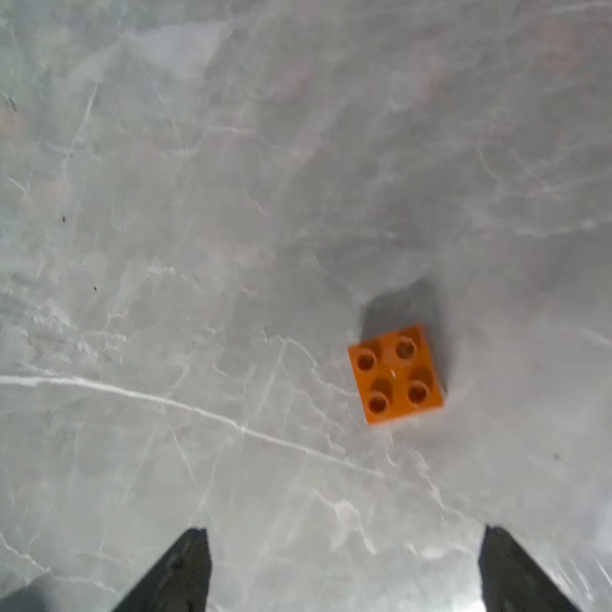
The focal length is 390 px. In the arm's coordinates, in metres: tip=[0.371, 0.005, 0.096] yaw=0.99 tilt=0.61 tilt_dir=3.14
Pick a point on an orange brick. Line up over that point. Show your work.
Orange brick: pixel (394, 370)
Where the gripper would land: (403, 455)
Error right in the image ≈ 0.000 m
Error up in the image ≈ 0.037 m
Image right, in the arm's axes = (cos(yaw), sin(yaw)) = (cos(0.99), sin(0.99)) = (0.549, 0.836)
Image up, in the arm's axes = (-sin(yaw), cos(yaw)) = (-0.836, 0.549)
Move = error right * image right + error up * image up = 0.000 * (0.549, 0.836) + 0.037 * (-0.836, 0.549) = (-0.031, 0.020) m
New position = tip + move = (0.371, 0.005) + (-0.031, 0.020) = (0.340, 0.025) m
Length of the move = sqrt((-0.031)^2 + 0.020^2) = 0.037 m
Already lined up (within 0.02 m)? 0.037 >= 0.02, so no
